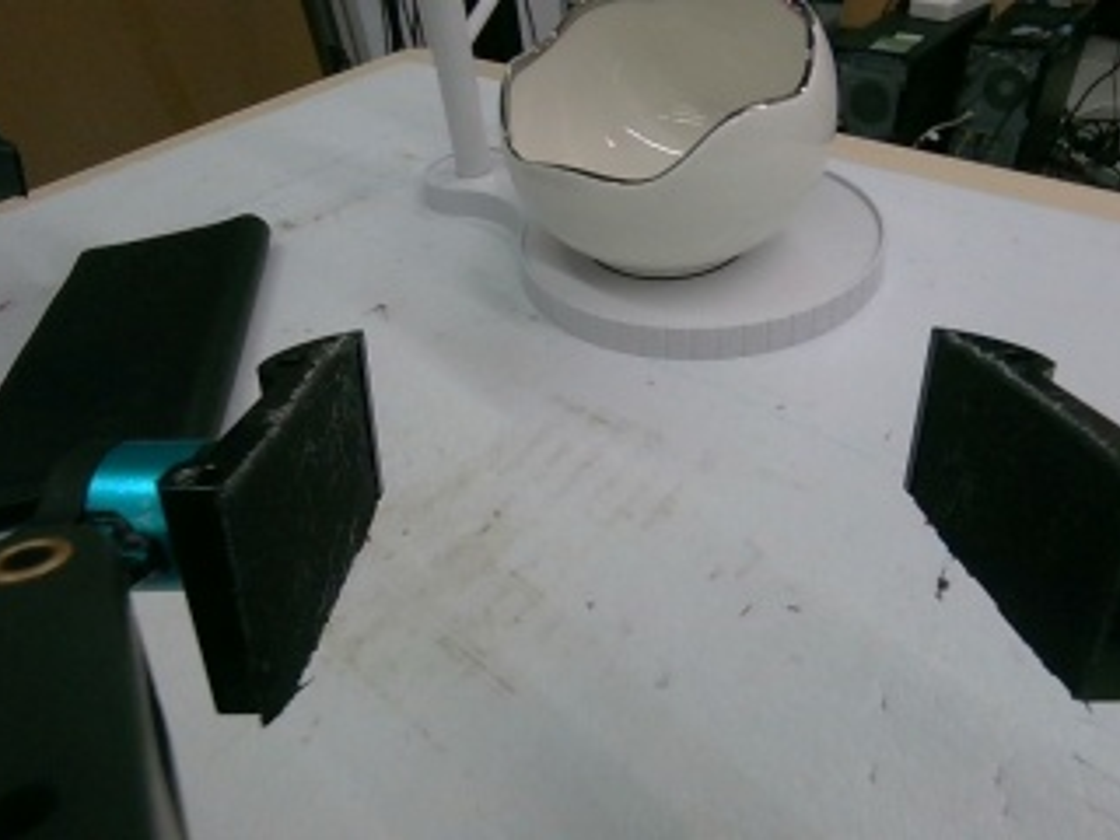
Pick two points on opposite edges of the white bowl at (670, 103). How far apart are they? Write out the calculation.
Real span ≈ 12.6 cm
Opposite edges: (505, 138), (831, 138)
Span in the image = 831 - 505 = 326 px
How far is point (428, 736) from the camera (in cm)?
19.5
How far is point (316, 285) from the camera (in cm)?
37.5
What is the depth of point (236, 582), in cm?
7.1
